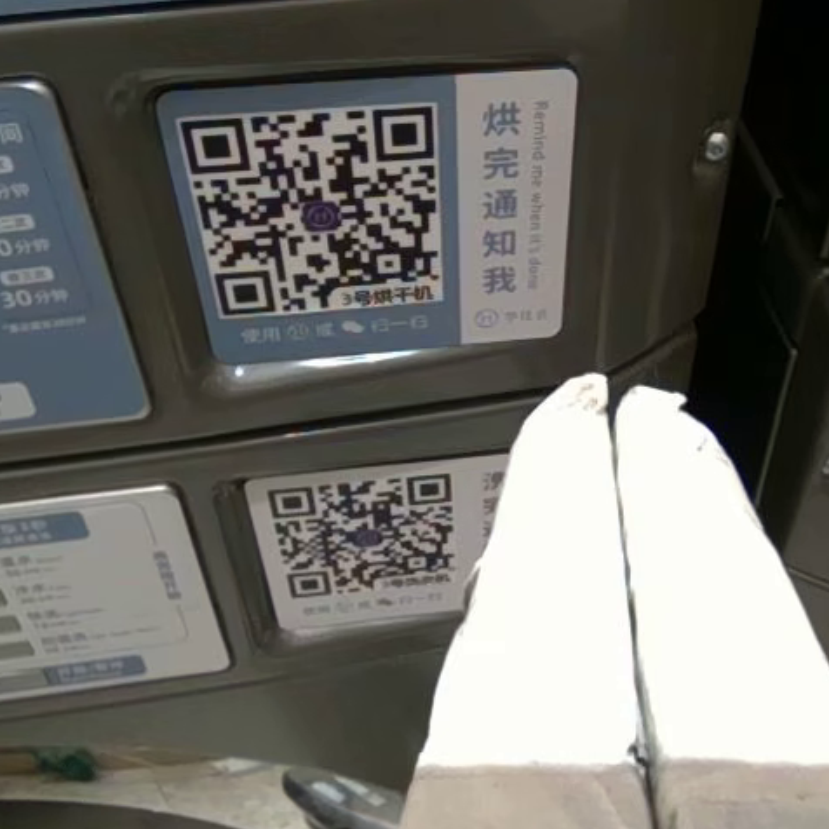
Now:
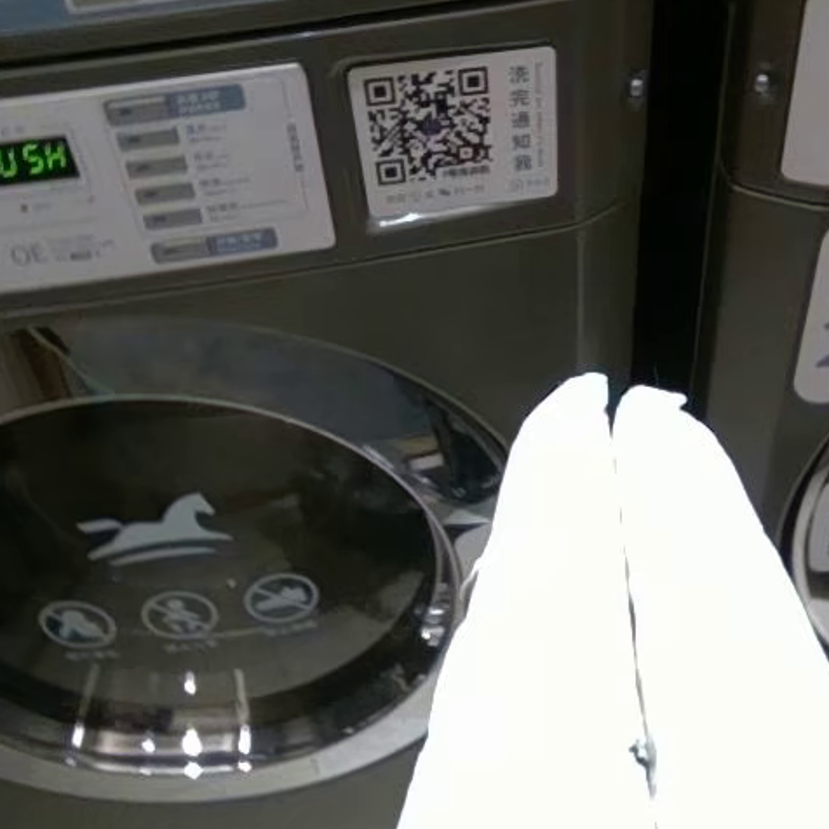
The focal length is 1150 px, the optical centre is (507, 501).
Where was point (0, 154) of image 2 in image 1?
out of view
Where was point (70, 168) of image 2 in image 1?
out of view
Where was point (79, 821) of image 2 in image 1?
out of view
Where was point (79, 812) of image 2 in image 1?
out of view
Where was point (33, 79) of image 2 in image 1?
out of view
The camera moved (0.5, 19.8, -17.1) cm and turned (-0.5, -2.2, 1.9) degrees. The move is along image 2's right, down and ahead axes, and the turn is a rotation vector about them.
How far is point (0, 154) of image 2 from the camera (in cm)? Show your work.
Match in image 1: out of view, so can't triangulate
Depth ≈ 53.9 cm
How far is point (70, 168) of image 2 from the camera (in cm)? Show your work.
Match in image 1: out of view, so can't triangulate
Depth ≈ 54.9 cm
